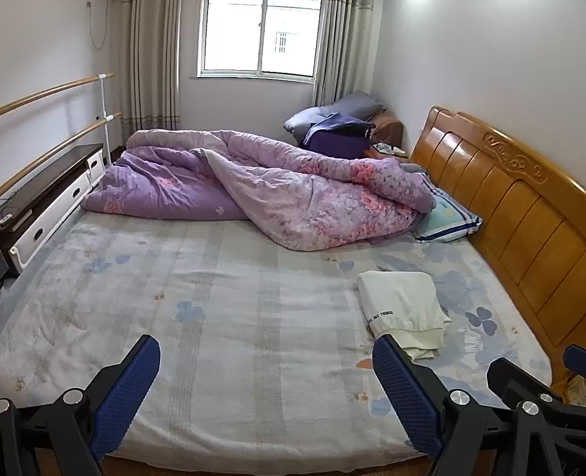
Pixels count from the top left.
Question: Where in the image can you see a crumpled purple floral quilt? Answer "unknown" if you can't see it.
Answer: [266, 187]

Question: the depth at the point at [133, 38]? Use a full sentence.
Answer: From where the picture was taken, the point at [133, 38] is about 2.34 metres away.

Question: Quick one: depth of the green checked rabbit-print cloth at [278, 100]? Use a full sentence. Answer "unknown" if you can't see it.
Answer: unknown

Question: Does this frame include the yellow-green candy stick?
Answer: no

